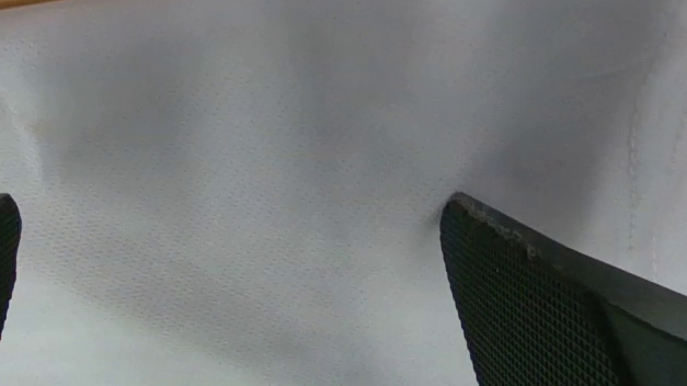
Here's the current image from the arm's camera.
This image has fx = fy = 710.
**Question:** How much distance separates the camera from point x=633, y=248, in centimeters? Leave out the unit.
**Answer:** 16.4

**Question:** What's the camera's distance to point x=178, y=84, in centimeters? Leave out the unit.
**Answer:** 14.1

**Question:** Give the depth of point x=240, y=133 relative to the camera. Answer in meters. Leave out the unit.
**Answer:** 0.148

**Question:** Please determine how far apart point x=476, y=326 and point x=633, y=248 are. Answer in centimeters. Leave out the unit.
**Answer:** 5.0

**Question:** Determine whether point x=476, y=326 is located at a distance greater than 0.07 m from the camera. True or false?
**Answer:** True

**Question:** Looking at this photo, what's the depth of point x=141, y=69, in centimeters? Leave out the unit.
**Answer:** 13.9

